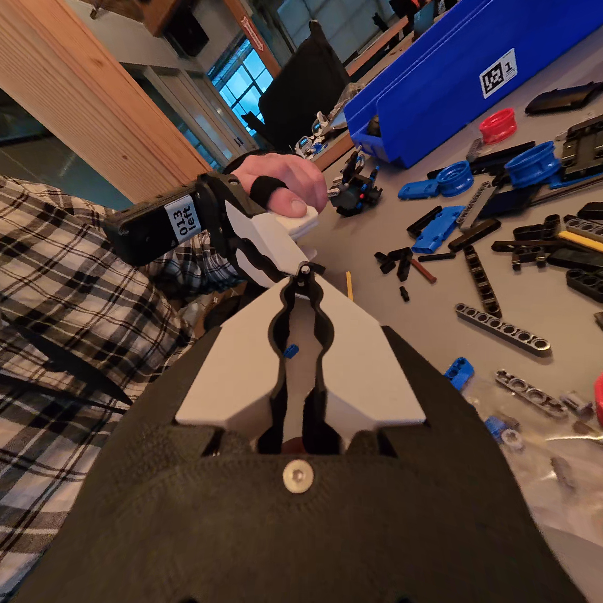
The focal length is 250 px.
Of point (426, 436) and point (37, 72), the one farther from the camera is point (37, 72).
From where the picture was taken, the red wheel at (599, 399) is about 4 inches away.
The image puts point (290, 90) at a depth of 39 inches.
The camera is separated from point (420, 373) by 3 inches.
